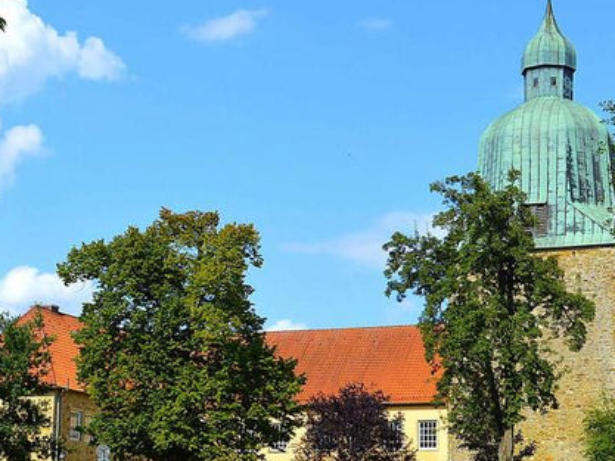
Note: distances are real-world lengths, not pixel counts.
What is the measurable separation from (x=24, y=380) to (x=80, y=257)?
528 cm

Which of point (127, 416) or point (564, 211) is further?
point (564, 211)

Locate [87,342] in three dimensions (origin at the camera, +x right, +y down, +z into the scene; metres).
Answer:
(-7.02, 3.58, 40.52)

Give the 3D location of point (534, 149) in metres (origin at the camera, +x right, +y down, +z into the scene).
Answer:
(9.55, -3.41, 53.22)

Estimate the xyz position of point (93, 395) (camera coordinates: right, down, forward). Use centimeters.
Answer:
(-676, 523, 4005)

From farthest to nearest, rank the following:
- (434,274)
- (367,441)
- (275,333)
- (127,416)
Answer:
(275,333)
(367,441)
(127,416)
(434,274)

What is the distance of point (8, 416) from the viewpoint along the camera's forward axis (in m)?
37.4

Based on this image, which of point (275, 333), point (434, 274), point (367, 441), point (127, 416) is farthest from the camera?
point (275, 333)

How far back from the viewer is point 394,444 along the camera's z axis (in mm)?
48447

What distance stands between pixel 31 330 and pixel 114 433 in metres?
4.09

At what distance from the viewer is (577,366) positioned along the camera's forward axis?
51.3 metres

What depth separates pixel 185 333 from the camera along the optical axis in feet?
133

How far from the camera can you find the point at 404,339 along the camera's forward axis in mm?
58518

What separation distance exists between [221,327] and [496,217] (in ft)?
33.0

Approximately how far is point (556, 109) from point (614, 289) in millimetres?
8203

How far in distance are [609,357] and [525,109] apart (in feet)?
37.1

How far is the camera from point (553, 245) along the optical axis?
53177 mm

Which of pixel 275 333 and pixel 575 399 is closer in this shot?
pixel 575 399

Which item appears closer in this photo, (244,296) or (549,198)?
(244,296)

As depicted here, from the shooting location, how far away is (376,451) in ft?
158

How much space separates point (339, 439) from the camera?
1880 inches

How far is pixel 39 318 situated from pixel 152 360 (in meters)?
3.76

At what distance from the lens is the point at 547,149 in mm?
53115
